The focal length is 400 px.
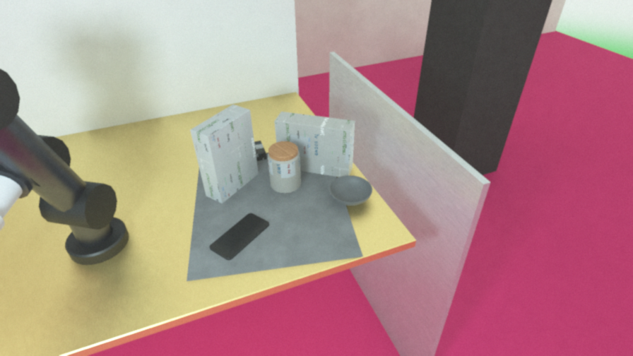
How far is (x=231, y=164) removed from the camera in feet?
3.60

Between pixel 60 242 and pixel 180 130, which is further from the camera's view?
pixel 180 130

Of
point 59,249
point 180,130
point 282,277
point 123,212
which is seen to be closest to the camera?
point 282,277

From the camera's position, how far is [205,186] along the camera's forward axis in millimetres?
1118

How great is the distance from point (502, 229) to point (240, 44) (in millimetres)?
1770

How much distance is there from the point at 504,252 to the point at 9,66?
2302 mm

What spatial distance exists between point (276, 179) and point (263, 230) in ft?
0.53

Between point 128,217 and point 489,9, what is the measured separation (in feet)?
6.05

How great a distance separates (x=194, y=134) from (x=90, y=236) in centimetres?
34.0

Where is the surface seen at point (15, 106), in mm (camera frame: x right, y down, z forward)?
(-509, -121, 676)

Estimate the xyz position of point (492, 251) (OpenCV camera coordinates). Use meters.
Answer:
(0.959, 0.398, 2.176)

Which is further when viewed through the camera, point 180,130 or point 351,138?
point 180,130

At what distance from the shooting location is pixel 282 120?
1.15 meters

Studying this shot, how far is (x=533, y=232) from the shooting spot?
2279 mm

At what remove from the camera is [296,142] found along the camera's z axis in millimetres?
1172

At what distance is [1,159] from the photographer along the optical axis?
0.71m

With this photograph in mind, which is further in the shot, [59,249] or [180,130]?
[180,130]

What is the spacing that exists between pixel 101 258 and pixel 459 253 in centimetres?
92.8

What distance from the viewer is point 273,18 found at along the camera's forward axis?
1463 millimetres

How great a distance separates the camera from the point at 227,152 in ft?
3.49

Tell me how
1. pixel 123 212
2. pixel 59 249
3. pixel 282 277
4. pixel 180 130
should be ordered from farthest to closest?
pixel 180 130 → pixel 123 212 → pixel 59 249 → pixel 282 277

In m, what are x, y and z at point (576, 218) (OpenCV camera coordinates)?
(1.534, 0.240, 2.364)

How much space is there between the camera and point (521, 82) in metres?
2.32
